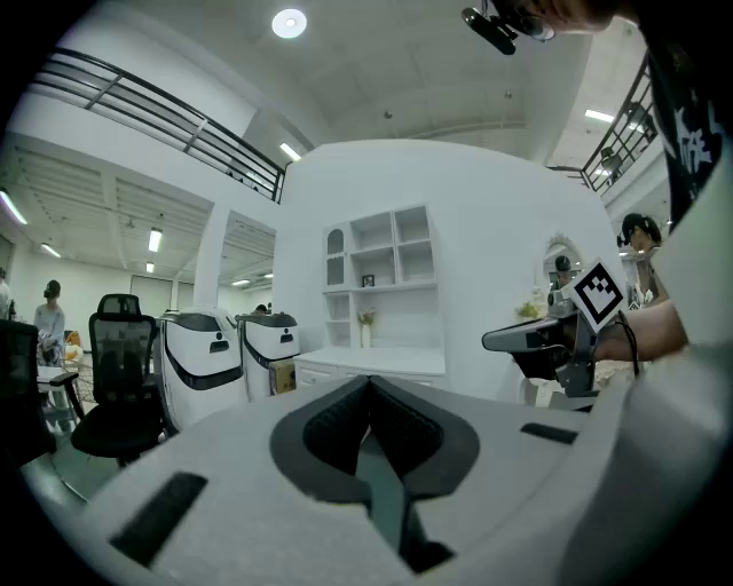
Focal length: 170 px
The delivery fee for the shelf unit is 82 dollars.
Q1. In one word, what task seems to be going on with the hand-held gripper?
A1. Demonstration

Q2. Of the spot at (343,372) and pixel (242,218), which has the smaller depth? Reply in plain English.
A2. The spot at (343,372) sits closer.

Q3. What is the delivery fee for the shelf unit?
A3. The delivery fee is 82 dollars.

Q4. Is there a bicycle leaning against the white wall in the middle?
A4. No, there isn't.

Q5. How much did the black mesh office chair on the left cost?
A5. The photo can't show what the chair cost.

